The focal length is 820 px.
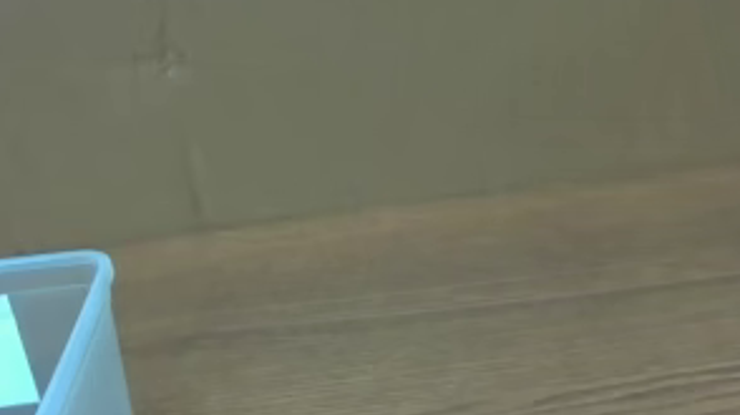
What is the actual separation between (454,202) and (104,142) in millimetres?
264

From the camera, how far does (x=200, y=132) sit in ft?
1.972

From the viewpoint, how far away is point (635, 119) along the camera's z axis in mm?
618

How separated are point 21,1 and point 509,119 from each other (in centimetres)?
35.4

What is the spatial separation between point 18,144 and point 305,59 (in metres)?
0.220

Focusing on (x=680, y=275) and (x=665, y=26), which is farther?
(x=665, y=26)

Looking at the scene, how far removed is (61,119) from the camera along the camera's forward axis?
1.940 ft

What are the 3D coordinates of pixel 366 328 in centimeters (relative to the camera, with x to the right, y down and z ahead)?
(-0.2, 7.1, 47.7)

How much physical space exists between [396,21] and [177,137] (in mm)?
180

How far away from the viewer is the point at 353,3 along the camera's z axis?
1.879ft

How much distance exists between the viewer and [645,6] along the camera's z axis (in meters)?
0.585

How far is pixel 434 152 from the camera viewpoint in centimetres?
61.8

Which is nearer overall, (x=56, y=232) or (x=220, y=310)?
(x=220, y=310)

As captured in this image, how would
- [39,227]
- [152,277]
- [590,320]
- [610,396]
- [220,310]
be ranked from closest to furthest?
[610,396], [590,320], [220,310], [152,277], [39,227]

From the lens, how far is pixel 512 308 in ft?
1.563

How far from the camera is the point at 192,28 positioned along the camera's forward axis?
572mm

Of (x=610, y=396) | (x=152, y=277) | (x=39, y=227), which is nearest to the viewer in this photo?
(x=610, y=396)

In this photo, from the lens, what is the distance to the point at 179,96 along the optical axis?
0.590 m

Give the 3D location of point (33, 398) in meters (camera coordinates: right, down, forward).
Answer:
(-0.170, 0.097, 0.409)

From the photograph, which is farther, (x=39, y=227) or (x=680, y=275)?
(x=39, y=227)

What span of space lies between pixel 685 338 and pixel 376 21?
0.298 m

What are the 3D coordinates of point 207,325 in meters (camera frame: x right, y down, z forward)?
(-0.100, 0.073, 0.504)

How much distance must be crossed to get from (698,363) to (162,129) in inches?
15.53
